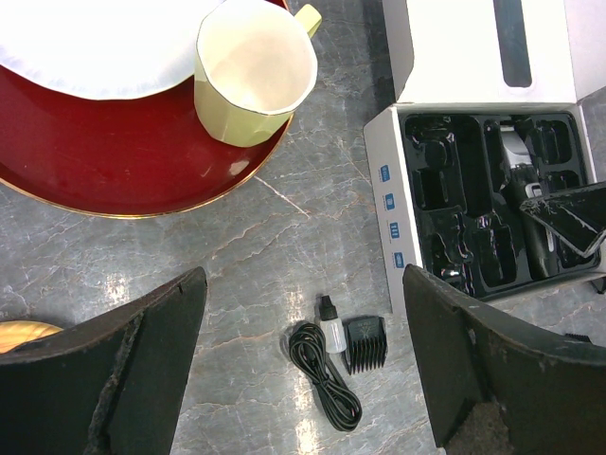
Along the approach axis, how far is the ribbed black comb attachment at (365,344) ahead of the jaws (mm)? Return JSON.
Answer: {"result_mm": 66}
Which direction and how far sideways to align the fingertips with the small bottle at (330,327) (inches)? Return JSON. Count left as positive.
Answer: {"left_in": -0.9}
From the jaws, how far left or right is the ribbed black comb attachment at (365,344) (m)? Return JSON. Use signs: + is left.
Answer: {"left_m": -0.058}
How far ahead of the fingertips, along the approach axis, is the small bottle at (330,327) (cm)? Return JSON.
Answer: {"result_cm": 7.3}
